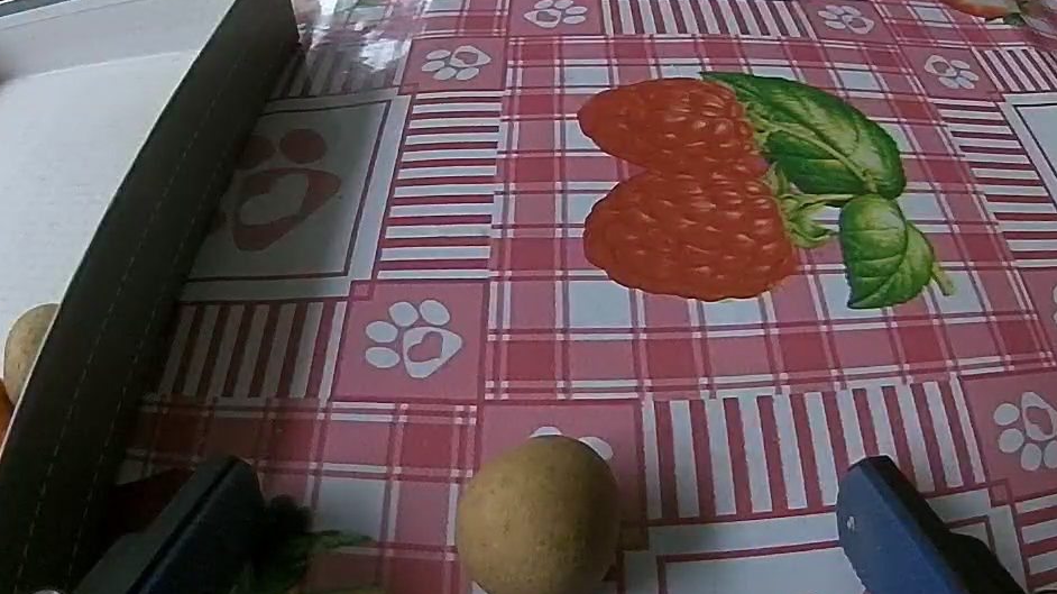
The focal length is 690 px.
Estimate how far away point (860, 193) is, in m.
0.16
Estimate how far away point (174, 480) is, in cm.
11.9
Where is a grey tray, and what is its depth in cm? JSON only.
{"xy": [168, 167], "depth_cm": 13.9}
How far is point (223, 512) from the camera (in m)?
0.09
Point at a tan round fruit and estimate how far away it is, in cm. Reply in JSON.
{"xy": [540, 521], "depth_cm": 9.3}
